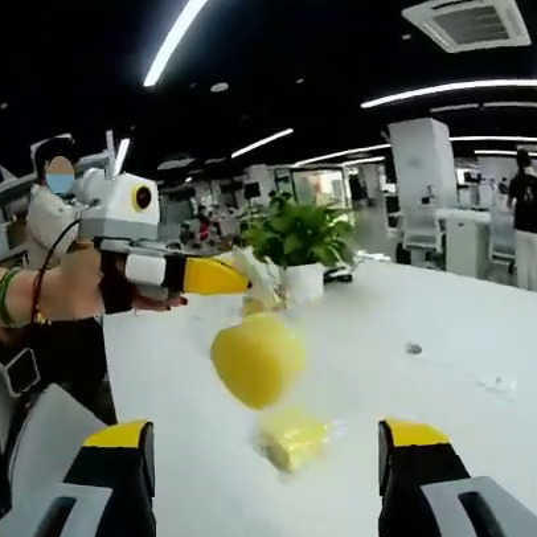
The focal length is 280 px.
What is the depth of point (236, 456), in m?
0.382
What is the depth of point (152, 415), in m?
0.494
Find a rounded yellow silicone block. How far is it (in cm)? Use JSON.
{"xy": [255, 353], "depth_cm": 21.0}
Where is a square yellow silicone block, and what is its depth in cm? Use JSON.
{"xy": [294, 438], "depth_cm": 35.6}
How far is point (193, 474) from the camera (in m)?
0.356
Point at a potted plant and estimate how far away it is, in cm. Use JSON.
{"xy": [306, 237], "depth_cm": 82.4}
